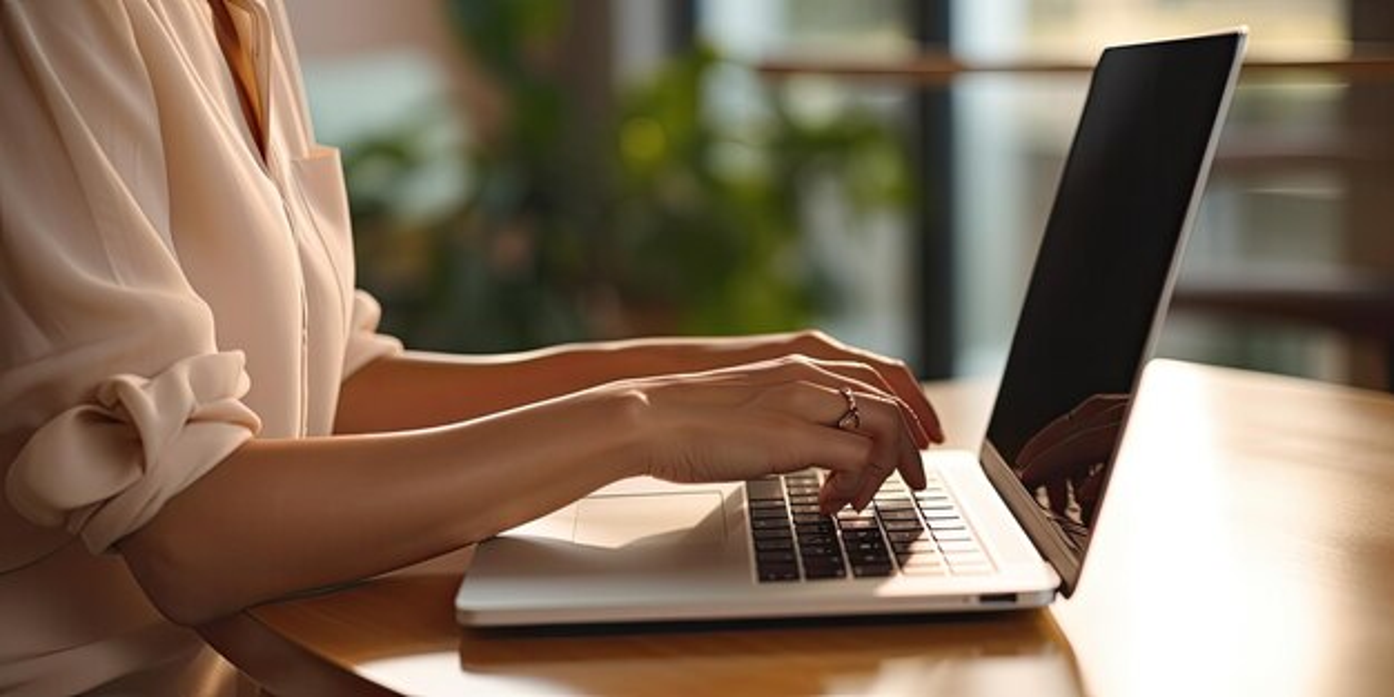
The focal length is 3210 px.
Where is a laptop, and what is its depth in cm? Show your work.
Pixel: (969, 497)
Edge pixels: (468, 624), (1243, 43)
Span in pixels = sqrt((1243 - 468)^2 + (624 - 43)^2) = 969 px
True span ≈ 39.2 cm
Distance = focal length * true span / span in pixels = 3210 * 39.2 / 969 = 129.9 cm
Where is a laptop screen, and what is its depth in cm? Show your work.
Pixel: (1105, 281)
Edge pixels: (1029, 531), (1176, 41)
Span in pixels = sqrt((1176 - 1029)^2 + (531 - 41)^2) = 512 px
True span ≈ 21.0 cm
Distance = focal length * true span / span in pixels = 3210 * 21.0 / 512 = 131.7 cm
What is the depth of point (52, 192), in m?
1.264
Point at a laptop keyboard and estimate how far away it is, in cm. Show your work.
Pixel: (858, 533)
Edge pixels: (751, 526), (976, 542)
Span in pixels = sqrt((976 - 751)^2 + (542 - 526)^2) = 226 px
True span ≈ 9.2 cm
Distance = focal length * true span / span in pixels = 3210 * 9.2 / 226 = 130.7 cm
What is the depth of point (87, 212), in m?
1.259
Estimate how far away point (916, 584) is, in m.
1.230
